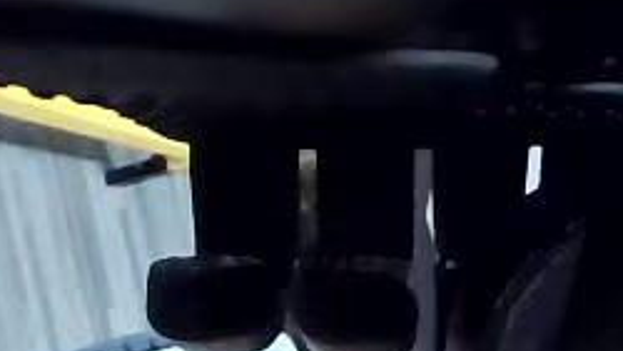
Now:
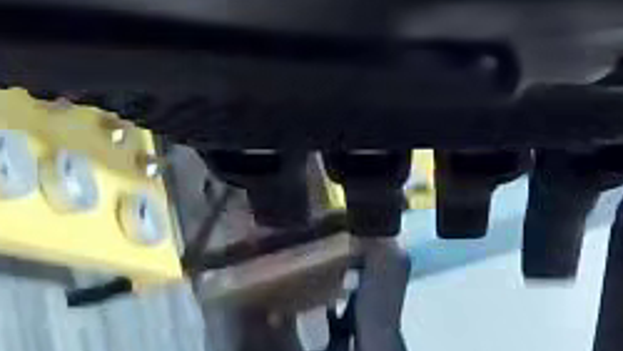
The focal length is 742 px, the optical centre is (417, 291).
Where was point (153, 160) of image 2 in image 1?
hidden
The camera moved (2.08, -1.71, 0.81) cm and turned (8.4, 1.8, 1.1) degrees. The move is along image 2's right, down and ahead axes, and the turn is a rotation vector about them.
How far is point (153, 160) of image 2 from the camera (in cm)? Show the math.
Match in image 1: hidden, so can't triangulate
Depth ≈ 130.1 cm
